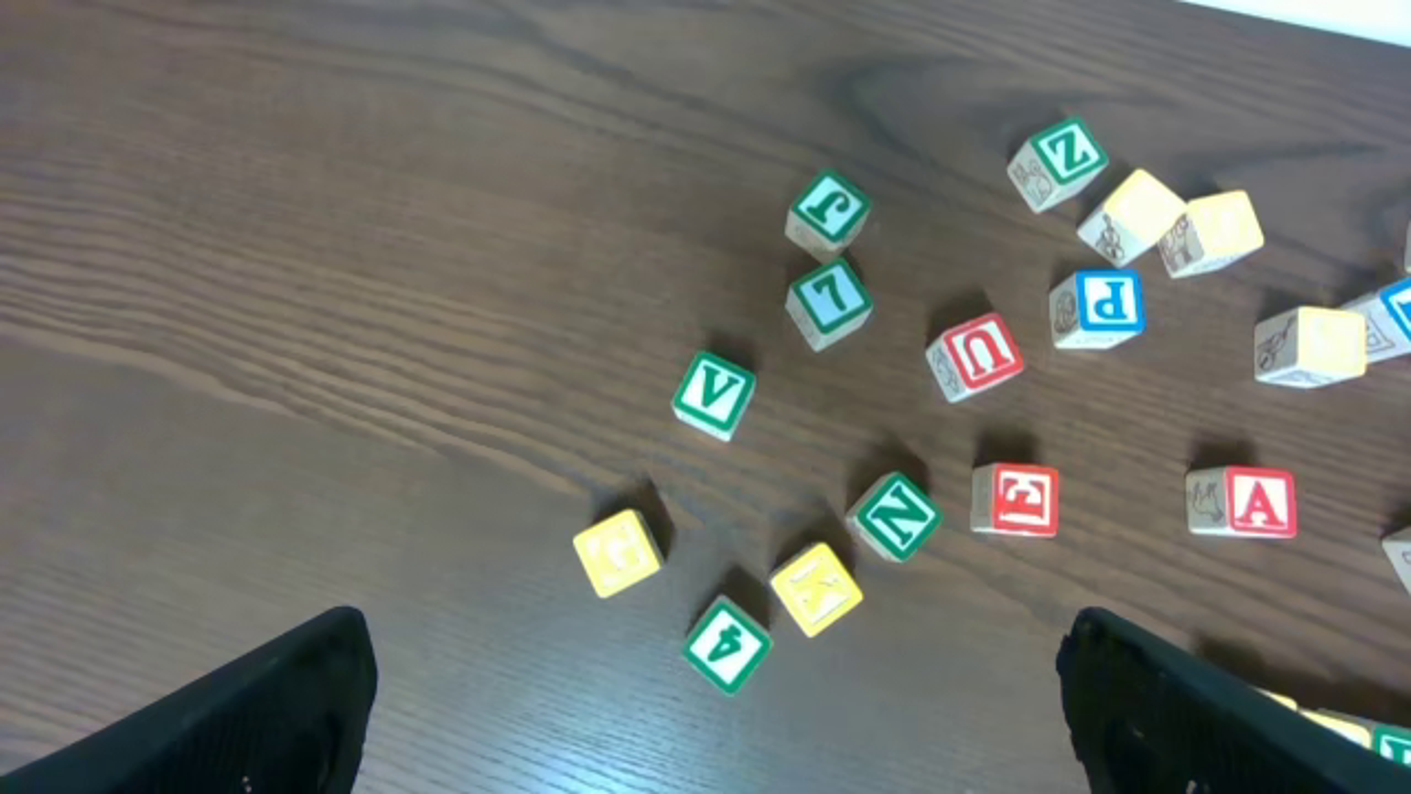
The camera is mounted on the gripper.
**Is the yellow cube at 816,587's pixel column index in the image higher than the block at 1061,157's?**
no

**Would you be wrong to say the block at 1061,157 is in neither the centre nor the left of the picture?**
no

